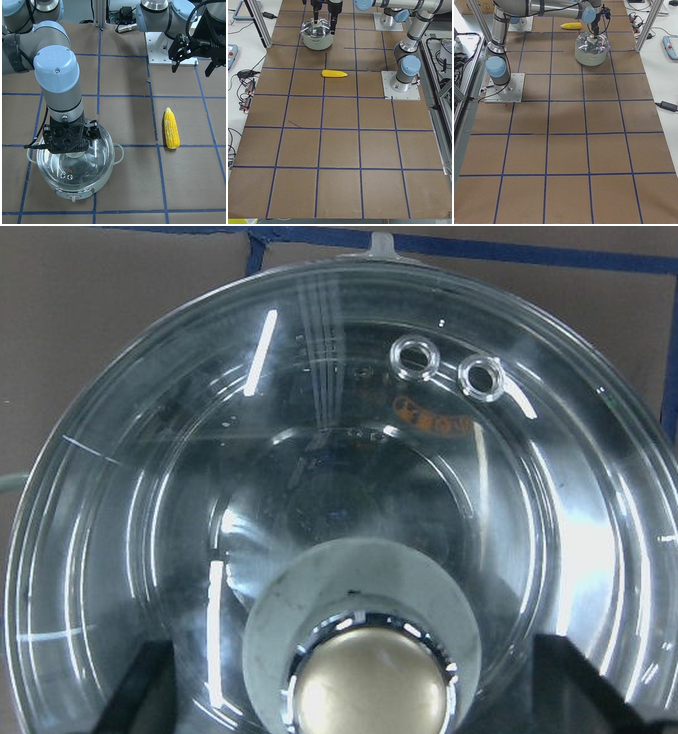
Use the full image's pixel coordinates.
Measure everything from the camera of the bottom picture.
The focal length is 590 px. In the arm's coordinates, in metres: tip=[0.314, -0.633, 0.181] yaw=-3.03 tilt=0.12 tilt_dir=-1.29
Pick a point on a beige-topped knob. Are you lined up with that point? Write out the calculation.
Beige-topped knob: at (374, 691)
Spot straight below the gripper: (351, 653)
Error right in the picture ≈ 0.005 m
Error up in the picture ≈ -0.004 m
Picture right, in the arm's axes = (cos(yaw), sin(yaw)) = (cos(-3.03), sin(-3.03)) = (-0.994, -0.111)
Picture up, in the arm's axes = (-sin(yaw), cos(yaw)) = (0.111, -0.994)
Move = error right × picture right + error up × picture up = 0.005 × (-0.994, -0.111) + (-0.004) × (0.111, -0.994) = (-0.005, 0.003) m
Target = tip + move = (0.314, -0.633) + (-0.005, 0.003) = (0.309, -0.630) m
Distance to move = √((-0.005)² + 0.003²) = 0.006 m
Lined up (within 0.02 m)? 0.006 < 0.02, so yes
